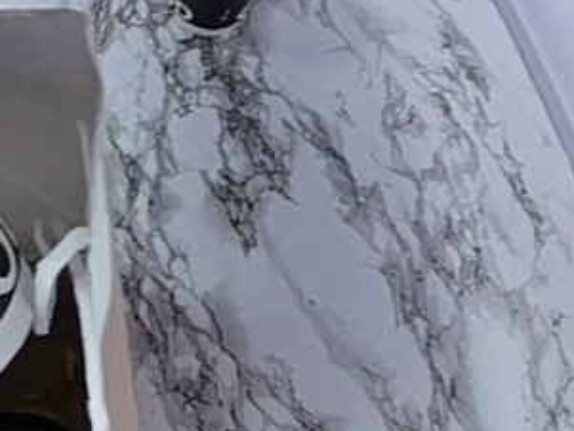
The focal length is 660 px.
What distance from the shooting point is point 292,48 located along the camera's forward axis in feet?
1.81

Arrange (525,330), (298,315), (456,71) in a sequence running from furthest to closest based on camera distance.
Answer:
(456,71), (525,330), (298,315)

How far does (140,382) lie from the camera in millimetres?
409

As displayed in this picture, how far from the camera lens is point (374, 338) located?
0.46 metres

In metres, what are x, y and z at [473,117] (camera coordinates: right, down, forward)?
(0.167, -0.088, 0.569)

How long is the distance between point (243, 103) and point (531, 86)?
0.951ft

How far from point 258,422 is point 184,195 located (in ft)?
0.56

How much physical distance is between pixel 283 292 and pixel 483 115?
0.845 ft

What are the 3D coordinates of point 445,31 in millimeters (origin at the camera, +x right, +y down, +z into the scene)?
(154, -177, 608)

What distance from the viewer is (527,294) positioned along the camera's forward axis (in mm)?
508

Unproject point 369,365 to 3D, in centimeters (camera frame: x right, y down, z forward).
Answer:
(5.8, 10.4, 45.2)

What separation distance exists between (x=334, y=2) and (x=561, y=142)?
249 millimetres

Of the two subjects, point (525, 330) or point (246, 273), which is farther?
point (525, 330)

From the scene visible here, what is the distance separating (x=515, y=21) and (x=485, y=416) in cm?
40.4

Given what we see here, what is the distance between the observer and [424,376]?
45.8 cm

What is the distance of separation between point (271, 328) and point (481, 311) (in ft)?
0.55

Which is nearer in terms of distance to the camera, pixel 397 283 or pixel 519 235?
pixel 397 283

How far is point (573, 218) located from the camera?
552 millimetres

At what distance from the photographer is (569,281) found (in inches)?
20.58

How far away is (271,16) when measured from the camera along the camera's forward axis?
56.3 cm

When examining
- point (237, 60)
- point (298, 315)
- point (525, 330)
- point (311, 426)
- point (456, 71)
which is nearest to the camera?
point (311, 426)

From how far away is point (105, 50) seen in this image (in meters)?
0.51

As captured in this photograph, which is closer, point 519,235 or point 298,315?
point 298,315
